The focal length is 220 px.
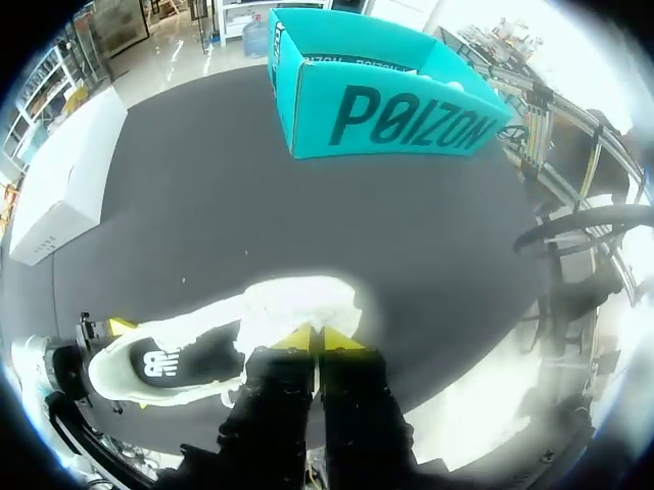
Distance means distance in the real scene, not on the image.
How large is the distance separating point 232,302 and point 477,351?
1.277 ft

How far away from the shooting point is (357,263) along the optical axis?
0.266 m

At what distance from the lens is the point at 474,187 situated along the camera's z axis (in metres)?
0.343

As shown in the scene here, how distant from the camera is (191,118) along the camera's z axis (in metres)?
0.283

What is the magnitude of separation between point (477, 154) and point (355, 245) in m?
0.408

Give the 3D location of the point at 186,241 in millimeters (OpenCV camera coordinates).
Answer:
(-171, -8, 239)

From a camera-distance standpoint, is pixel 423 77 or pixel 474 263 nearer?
pixel 423 77

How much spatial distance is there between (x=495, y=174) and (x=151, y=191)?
2.296ft

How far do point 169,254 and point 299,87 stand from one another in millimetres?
251

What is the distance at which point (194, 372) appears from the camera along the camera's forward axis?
170 millimetres

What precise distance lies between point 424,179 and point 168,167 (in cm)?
41.5

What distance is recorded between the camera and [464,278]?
0.946 ft

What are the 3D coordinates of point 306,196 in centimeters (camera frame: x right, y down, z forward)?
(-1.9, -6.7, 27.7)

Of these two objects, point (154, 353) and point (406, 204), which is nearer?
point (154, 353)

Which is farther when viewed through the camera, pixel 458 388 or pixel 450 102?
pixel 458 388

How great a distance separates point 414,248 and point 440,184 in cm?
14.3

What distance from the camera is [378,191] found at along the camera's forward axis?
11.69 inches

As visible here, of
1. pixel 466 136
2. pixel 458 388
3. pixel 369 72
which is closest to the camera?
pixel 369 72

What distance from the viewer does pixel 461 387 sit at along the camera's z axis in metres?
0.246

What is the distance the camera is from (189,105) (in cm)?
29.0

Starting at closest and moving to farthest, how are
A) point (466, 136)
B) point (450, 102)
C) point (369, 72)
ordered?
point (369, 72), point (450, 102), point (466, 136)

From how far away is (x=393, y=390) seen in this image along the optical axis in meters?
0.233

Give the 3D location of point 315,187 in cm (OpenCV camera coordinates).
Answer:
(-0.7, -8.1, 28.3)
